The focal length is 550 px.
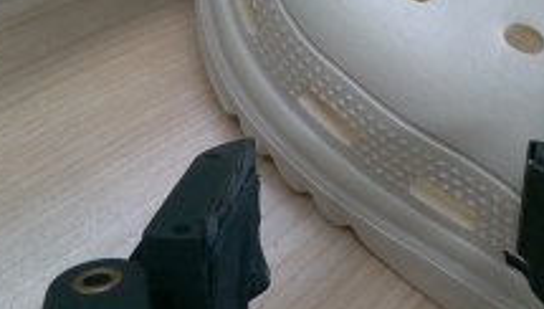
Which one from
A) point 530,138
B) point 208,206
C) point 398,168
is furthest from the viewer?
point 398,168

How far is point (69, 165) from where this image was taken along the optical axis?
0.535ft

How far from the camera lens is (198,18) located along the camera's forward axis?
0.168 meters

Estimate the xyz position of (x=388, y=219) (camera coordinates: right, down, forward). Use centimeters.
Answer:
(3.1, 1.7, 14.2)

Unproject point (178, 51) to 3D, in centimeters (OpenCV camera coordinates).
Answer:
(-2.9, -3.3, 18.1)

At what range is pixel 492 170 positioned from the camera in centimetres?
11.6

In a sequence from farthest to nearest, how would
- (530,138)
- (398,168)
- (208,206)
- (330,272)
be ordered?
(330,272), (398,168), (530,138), (208,206)

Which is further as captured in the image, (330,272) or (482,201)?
(330,272)

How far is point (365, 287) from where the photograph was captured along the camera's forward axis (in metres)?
0.158

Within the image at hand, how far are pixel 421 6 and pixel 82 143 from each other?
103 millimetres

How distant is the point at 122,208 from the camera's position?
0.160 meters

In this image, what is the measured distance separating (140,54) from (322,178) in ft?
0.239

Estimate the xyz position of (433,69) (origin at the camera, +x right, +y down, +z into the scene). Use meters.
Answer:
(0.036, -0.019, 0.118)

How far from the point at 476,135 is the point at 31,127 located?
124 mm

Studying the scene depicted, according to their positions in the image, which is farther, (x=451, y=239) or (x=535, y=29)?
(x=451, y=239)

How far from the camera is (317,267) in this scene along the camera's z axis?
15.9cm

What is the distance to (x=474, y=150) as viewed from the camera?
0.117 m

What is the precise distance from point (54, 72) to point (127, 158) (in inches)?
1.39

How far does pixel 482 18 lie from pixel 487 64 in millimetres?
11

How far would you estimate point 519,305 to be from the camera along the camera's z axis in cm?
12.3

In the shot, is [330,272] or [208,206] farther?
[330,272]

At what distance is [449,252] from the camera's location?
135mm

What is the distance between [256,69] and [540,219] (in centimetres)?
8.7
